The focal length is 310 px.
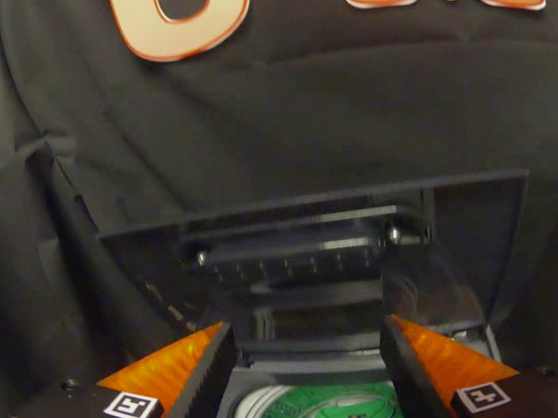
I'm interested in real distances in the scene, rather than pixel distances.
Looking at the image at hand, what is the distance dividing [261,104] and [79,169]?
45.4cm

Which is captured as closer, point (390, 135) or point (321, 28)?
point (321, 28)

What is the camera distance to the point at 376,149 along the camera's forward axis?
52.1cm

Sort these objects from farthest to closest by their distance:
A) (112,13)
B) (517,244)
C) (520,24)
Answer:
1. (517,244)
2. (112,13)
3. (520,24)

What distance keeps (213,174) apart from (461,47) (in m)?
0.555

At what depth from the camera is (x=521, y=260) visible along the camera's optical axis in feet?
1.922

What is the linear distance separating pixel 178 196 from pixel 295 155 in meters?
0.306

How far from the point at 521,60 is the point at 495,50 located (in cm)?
5.8

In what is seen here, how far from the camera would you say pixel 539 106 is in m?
0.377

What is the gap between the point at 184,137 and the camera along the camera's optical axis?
1.941 feet

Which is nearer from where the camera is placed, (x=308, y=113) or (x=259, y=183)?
(x=308, y=113)

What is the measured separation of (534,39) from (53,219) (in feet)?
3.480

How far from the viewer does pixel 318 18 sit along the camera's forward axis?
0.392 m

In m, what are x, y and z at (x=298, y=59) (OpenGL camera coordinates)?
(0.028, 0.283, -0.447)

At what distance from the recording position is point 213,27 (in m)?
0.434

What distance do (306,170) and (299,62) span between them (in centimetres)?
23.4

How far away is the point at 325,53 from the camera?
43.1 centimetres

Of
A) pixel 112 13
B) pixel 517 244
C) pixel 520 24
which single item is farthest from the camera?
pixel 517 244

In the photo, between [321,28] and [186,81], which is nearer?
[321,28]

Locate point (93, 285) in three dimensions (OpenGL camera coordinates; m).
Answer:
(-0.469, -0.224, -0.638)

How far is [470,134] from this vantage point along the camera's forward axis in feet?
1.497

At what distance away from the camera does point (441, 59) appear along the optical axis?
38.7 cm

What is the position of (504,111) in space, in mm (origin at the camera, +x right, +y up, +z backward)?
(401, 199, -409)
